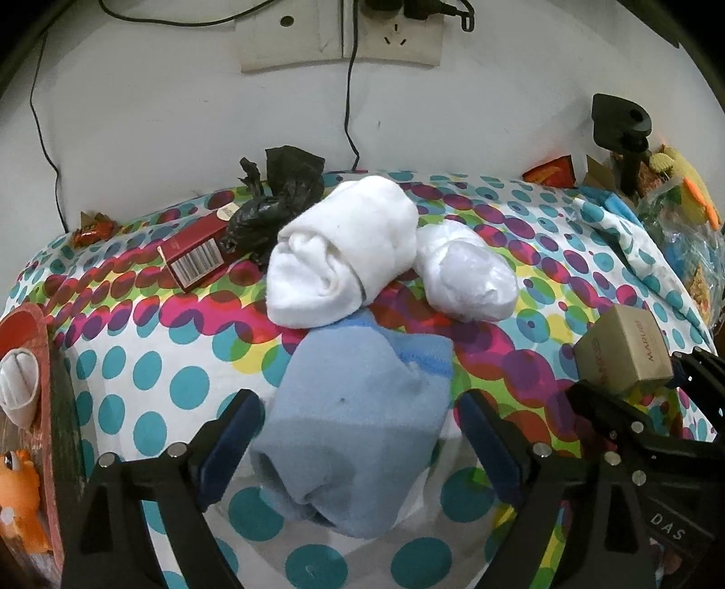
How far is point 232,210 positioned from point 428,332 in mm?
145

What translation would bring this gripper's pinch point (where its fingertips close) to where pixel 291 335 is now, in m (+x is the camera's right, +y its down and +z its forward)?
(-0.034, -0.023, 0.009)

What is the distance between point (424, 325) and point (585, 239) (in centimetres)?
21.5

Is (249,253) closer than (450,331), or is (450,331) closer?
(450,331)

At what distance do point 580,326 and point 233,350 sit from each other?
0.21 m

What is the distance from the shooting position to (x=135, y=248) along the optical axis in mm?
191

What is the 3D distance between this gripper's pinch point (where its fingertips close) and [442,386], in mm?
40

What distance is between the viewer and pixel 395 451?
0.260ft

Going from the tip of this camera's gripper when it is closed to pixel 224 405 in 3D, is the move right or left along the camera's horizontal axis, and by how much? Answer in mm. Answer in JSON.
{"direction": "left", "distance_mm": 63}

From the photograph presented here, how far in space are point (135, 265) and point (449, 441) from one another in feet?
0.84

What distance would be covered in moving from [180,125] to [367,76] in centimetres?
17.3

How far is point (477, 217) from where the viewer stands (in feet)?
0.68

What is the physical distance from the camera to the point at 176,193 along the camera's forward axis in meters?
0.23

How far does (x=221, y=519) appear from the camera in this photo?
0.08 m

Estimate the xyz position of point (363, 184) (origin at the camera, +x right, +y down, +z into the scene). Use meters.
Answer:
(0.003, -0.062, 0.124)

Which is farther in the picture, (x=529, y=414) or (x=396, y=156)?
(x=396, y=156)

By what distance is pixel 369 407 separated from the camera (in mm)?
86

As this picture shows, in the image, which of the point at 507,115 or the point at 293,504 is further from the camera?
the point at 507,115

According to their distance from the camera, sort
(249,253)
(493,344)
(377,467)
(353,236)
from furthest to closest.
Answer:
1. (249,253)
2. (493,344)
3. (353,236)
4. (377,467)

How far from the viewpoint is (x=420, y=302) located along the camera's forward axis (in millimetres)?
153

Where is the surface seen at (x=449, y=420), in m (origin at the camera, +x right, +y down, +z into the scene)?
(0.041, 0.048, 0.113)

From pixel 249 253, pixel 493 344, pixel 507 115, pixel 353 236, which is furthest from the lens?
pixel 507 115

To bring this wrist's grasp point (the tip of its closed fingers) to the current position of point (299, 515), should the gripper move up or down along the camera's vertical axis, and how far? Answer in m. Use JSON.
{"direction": "down", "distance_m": 0.036}

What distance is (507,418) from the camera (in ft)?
0.36

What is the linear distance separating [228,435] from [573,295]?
0.721ft

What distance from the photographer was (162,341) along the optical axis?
5.30 inches

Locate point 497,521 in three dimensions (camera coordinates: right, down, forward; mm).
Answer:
(59, 88, 82)
